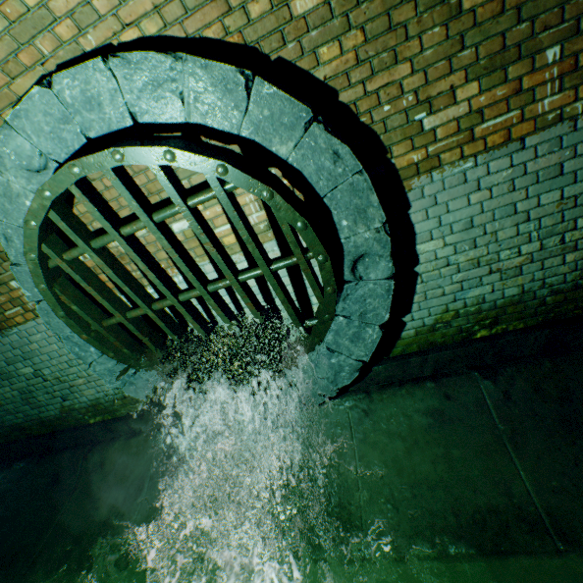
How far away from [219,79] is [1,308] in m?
3.61

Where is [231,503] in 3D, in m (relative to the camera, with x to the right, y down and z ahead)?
(-0.60, 2.11, 3.08)

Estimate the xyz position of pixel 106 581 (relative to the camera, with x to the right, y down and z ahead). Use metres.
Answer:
(-1.82, 2.86, 3.05)

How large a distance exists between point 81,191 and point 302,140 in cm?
153

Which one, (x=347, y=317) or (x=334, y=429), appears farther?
(x=334, y=429)

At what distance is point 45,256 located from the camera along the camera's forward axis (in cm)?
253

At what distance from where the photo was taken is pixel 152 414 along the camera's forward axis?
3.99m

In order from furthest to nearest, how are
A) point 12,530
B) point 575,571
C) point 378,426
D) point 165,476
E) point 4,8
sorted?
point 12,530 → point 165,476 → point 378,426 → point 575,571 → point 4,8

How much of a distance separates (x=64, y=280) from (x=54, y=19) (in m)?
1.88

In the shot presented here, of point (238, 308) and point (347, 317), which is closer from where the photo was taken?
point (347, 317)

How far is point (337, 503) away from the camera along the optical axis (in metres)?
2.72

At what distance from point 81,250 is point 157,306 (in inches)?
29.0

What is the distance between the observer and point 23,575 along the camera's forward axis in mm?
3383

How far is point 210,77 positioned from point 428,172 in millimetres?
1652

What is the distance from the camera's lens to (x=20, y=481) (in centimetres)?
449

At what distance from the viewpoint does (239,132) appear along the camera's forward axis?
83.4 inches

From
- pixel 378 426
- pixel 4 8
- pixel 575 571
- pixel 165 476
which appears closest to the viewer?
pixel 4 8

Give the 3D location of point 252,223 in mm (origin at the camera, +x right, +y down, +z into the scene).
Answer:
(-338, -593, 2750)

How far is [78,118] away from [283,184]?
1.42 m

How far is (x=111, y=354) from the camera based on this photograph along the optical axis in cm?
319

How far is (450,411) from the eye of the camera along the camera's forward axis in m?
2.87

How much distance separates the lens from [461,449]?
266 centimetres

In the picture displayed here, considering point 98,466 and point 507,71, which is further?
point 98,466
